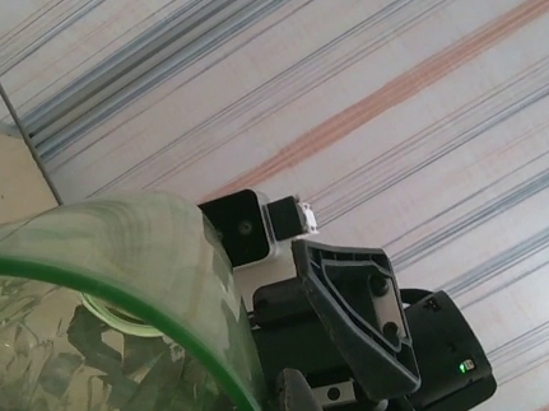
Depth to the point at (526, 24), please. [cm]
The camera sees the point at (526, 24) at a depth of 75.0 centimetres.

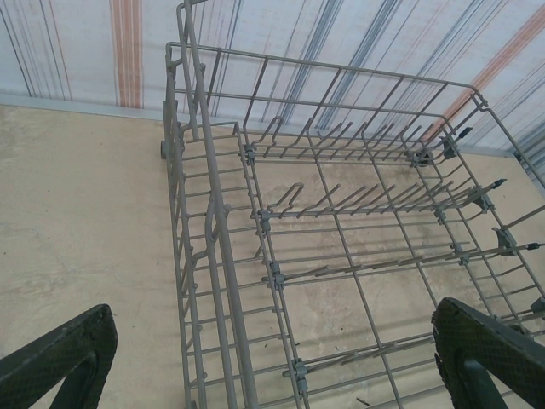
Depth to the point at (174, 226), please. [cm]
The camera sees the point at (174, 226) at a depth of 42.4 centimetres.

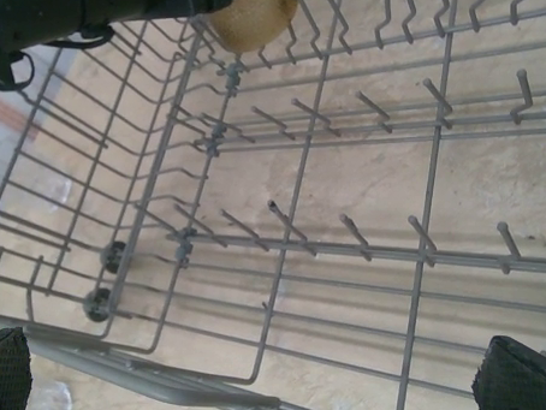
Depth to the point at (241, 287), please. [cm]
The camera sees the point at (241, 287) at a depth of 43.1 centimetres.

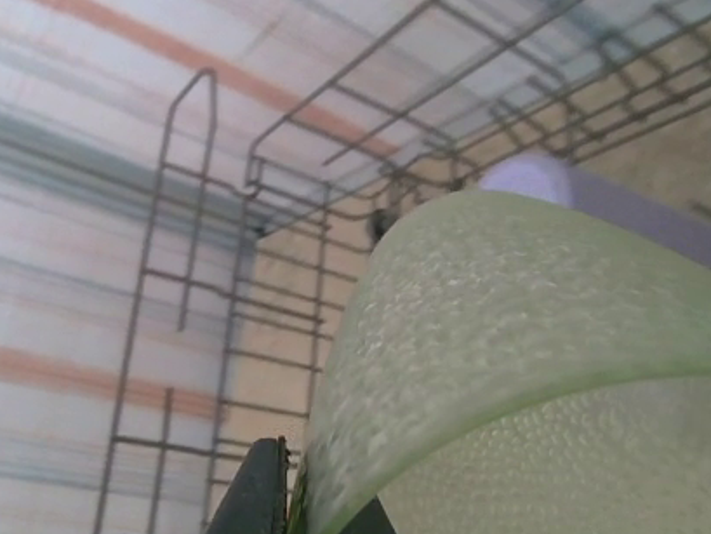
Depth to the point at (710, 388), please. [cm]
The camera sees the point at (710, 388) at a depth of 12.9 centimetres.

